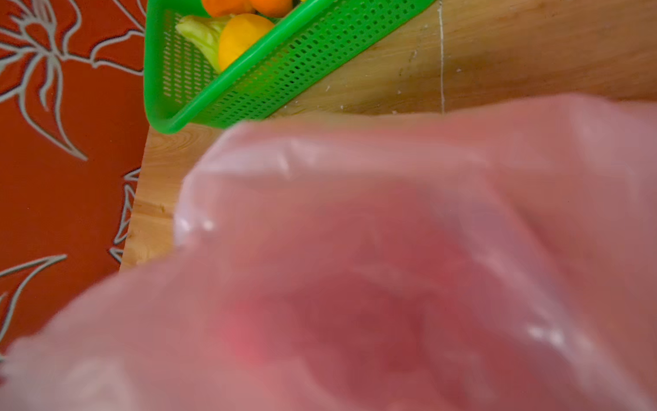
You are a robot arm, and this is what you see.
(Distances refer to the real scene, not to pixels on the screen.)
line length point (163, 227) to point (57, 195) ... 197 mm
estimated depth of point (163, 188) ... 515 mm
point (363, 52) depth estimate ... 312 mm
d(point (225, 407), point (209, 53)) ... 367 mm
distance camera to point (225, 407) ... 131 mm
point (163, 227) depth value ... 493 mm
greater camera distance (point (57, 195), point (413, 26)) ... point (57, 195)
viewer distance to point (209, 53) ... 375 mm
